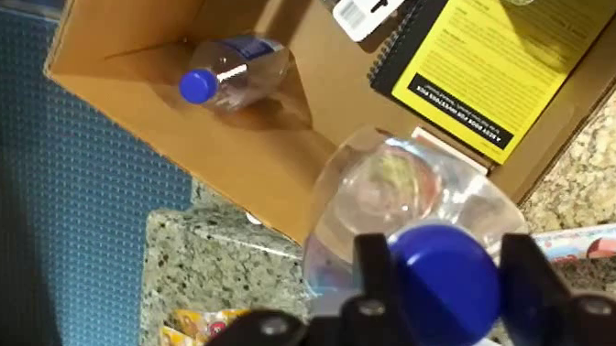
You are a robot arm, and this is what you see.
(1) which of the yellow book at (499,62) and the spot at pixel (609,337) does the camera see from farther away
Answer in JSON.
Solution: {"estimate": "yellow book at (499,62)"}
